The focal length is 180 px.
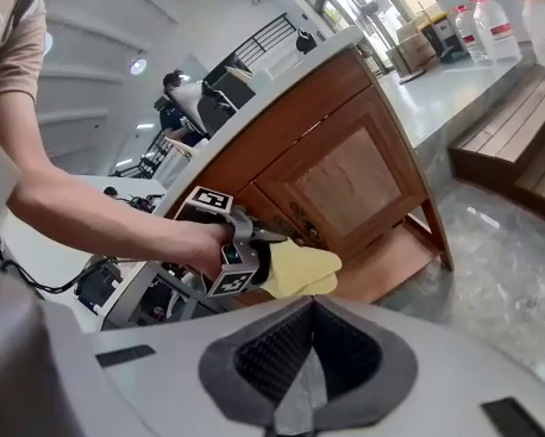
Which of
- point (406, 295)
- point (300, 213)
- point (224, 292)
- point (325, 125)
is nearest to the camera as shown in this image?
point (224, 292)

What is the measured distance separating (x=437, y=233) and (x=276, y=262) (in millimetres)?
472

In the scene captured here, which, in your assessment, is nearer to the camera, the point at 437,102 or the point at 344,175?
the point at 344,175

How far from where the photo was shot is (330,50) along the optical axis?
0.657 feet

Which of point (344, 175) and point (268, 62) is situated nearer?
point (344, 175)

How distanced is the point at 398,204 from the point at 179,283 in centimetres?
106.4

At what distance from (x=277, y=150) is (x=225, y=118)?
0.766 metres

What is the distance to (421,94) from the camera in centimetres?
91.9

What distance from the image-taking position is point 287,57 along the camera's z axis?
4.473 meters

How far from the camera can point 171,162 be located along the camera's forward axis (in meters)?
5.862

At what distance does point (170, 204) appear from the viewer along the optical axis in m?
0.349

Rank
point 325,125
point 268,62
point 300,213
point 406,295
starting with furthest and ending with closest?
point 268,62
point 406,295
point 300,213
point 325,125

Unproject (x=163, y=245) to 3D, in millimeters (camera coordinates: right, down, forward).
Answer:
(-130, 33, 206)

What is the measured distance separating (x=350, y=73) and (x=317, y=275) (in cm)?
37.7

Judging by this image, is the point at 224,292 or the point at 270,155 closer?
the point at 224,292

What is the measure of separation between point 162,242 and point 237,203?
0.168m

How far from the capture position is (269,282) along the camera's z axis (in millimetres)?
336

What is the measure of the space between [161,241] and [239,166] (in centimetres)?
17.9

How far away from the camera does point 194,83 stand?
1.278 metres

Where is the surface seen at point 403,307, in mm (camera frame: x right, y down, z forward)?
(464, 342, 510)

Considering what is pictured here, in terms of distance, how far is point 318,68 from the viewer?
8.98 inches

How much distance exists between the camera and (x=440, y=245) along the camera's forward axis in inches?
15.86

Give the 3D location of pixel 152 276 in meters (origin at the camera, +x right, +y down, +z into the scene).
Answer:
(-0.622, 0.296, 0.864)
